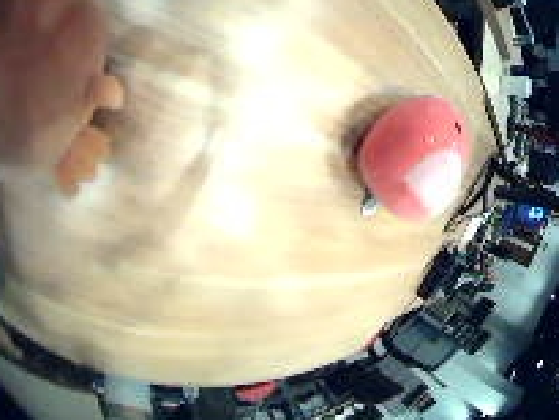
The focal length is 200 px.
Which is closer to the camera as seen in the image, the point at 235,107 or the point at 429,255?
the point at 235,107

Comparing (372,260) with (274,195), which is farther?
(372,260)

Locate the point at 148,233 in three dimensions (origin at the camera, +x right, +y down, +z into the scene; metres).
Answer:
(-0.107, 0.026, 0.158)

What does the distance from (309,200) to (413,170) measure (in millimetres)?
98

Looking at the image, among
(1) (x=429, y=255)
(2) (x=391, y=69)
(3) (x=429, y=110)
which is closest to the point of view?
(3) (x=429, y=110)

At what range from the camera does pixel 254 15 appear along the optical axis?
4.00 inches

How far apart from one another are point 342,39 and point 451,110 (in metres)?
0.119

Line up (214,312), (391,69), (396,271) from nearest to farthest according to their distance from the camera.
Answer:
(391,69) → (214,312) → (396,271)

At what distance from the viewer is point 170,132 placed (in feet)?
0.417

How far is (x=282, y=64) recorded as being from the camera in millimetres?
128

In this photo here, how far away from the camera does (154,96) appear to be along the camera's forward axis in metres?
0.111

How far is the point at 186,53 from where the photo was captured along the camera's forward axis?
103 millimetres

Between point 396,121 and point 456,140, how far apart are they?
0.054 m

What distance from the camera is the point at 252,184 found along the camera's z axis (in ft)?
0.556

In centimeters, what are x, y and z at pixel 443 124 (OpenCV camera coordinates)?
(13.0, -5.6, 12.2)

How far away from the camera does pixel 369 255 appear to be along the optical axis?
29.0 cm

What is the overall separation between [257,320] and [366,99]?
0.951ft

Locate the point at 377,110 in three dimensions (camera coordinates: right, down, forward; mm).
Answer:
(105, -97, 182)

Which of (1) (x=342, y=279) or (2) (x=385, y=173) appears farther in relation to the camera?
(1) (x=342, y=279)

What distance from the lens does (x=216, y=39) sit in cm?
10.4

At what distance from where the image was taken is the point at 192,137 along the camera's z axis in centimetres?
13.4

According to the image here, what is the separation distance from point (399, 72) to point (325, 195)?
0.534ft

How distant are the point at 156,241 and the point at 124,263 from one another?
4.5 centimetres
